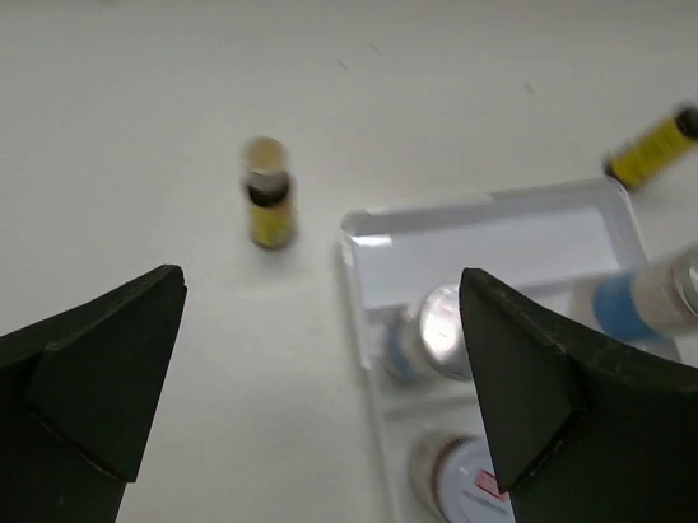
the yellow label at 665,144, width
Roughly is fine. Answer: About 4 cm
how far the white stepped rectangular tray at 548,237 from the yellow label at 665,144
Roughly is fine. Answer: About 13 cm
